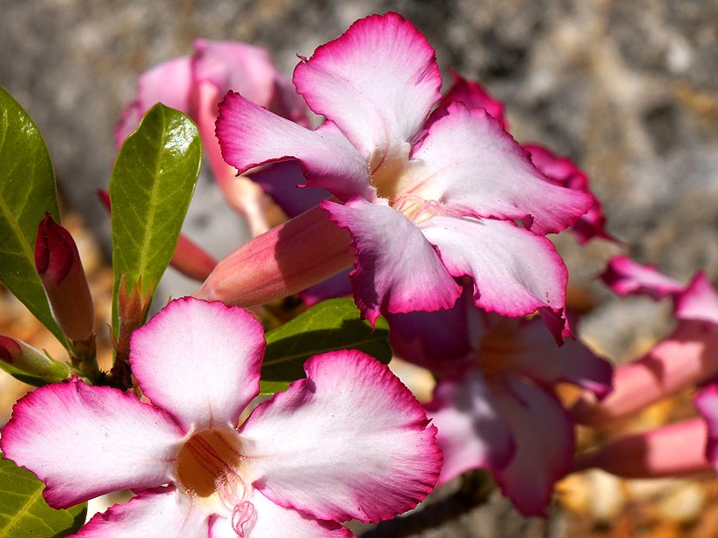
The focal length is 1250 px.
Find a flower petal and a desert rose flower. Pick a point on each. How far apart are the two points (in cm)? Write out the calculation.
Flower petal: pixel (342, 441), depth ≈ 19.4 cm
Desert rose flower: pixel (225, 489), depth ≈ 20.9 cm
Difference across the image ≈ 2.1 cm
Depth difference = 20.9 − 19.4 = 1.5 cm
Straight-line distance = √(difference across the image² + depth difference²) = √(2.1² + 1.5²) = 2.6 cm
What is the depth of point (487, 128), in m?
0.22
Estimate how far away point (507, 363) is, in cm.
28.2
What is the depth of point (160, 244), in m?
0.23
